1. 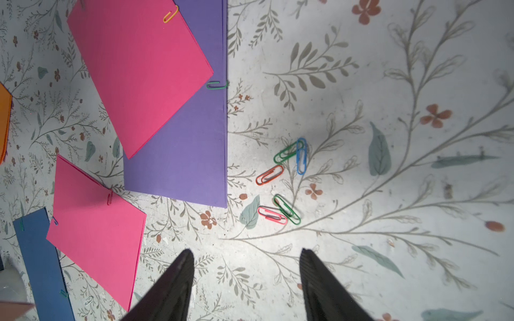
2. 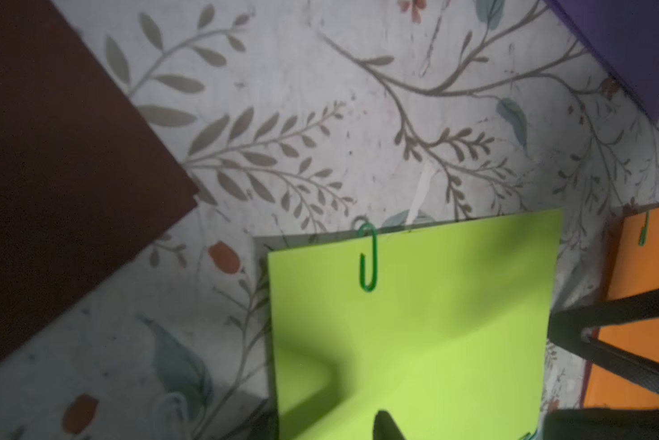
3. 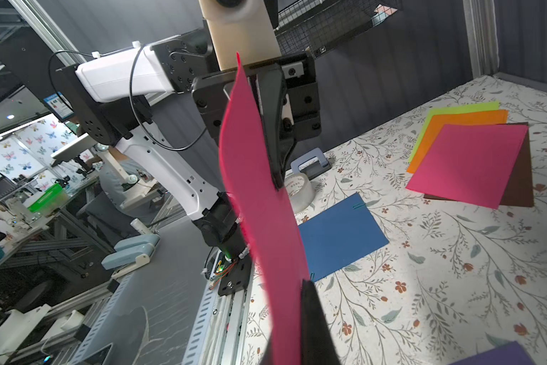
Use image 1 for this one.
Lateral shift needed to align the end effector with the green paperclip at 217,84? That's 3.1 cm left.
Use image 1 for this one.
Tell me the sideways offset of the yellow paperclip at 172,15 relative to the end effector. Approximately 7.8 cm left.
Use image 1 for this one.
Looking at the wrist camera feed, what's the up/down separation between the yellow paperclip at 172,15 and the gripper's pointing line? Nudge it 12.6 cm up.
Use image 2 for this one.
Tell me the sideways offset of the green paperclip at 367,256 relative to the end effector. It's 1.5 cm right.
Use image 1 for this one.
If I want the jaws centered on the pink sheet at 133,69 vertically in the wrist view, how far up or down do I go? Should be 8.0 cm up.
